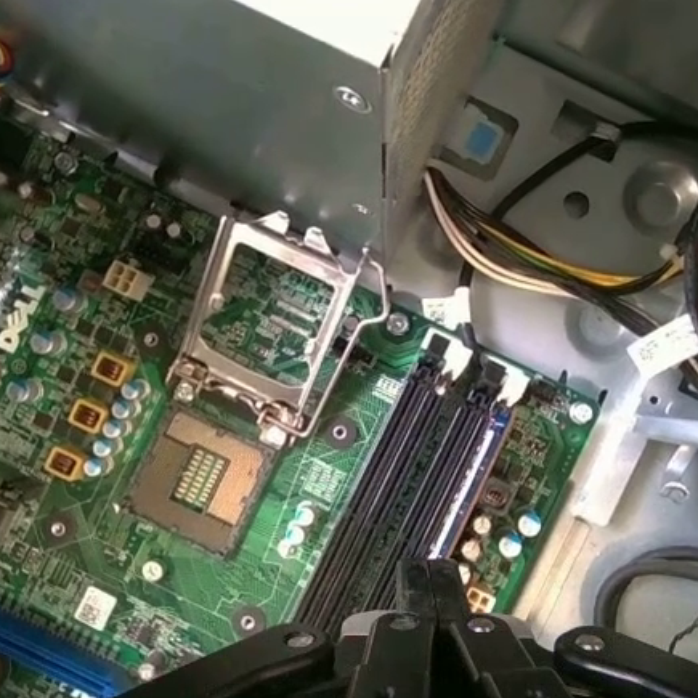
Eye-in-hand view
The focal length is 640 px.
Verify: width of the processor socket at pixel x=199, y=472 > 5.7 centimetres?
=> no
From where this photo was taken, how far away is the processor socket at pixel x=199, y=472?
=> 0.223 metres
